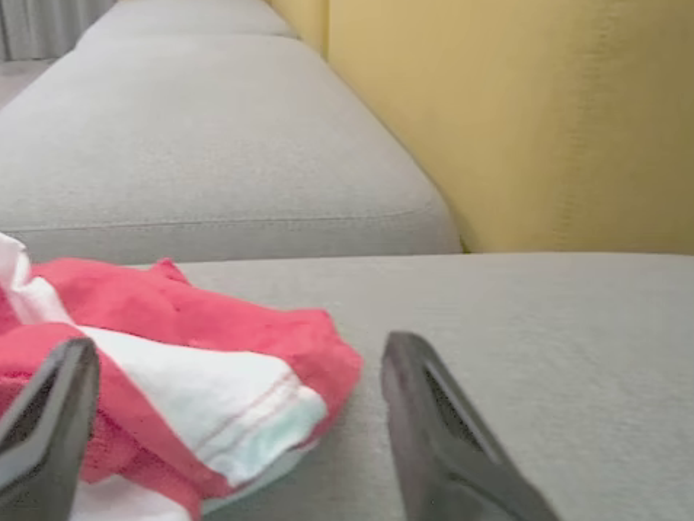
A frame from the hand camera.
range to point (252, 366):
207 millimetres
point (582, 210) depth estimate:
641 millimetres
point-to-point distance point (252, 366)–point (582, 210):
491 millimetres
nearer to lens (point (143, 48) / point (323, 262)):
point (323, 262)
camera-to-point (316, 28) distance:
1702 millimetres
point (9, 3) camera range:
3323 millimetres
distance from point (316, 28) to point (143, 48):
518 millimetres
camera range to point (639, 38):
579 millimetres
